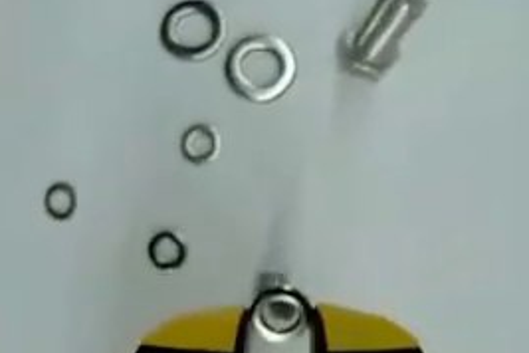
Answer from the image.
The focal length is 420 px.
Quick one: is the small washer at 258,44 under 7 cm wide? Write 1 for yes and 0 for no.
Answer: 1
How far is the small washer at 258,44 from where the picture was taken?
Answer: Roughly 8.5 in
